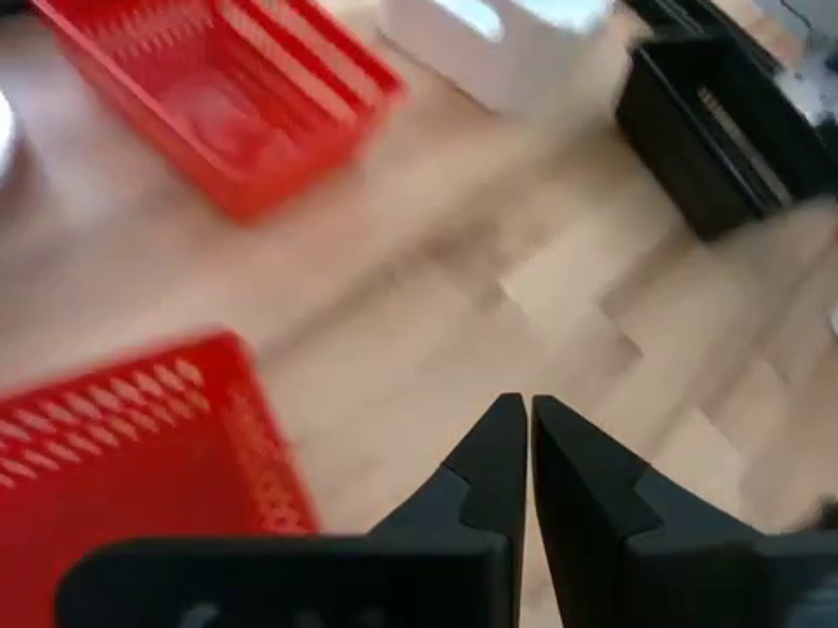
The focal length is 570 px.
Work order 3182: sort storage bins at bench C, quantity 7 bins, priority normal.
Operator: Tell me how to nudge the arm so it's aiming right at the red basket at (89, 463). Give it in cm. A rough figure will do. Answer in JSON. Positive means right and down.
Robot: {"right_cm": -16, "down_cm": 7}
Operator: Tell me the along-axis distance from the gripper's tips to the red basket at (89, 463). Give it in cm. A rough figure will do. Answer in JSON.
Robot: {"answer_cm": 9}
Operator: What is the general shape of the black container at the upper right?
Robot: It is a rectangular, open-topped box.
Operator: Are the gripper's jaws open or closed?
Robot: They are closed or very nearly closed, with only a thin gap between the tips.
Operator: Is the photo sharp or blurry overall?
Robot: It is blurry overall, with soft edges on most objects.
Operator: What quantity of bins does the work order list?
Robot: 7 bins
